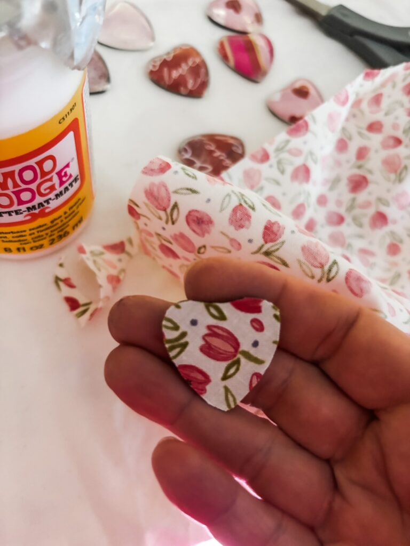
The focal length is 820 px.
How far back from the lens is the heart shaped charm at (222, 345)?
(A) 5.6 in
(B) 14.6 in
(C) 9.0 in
(C)
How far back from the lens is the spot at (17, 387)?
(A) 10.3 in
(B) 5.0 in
(A)
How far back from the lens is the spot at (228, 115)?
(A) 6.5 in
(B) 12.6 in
(B)
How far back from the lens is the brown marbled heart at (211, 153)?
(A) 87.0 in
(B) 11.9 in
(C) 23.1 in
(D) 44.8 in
(B)
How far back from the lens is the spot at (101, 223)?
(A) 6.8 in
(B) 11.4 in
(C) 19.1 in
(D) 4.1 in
(B)
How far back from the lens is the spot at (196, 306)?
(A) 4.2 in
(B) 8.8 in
(B)
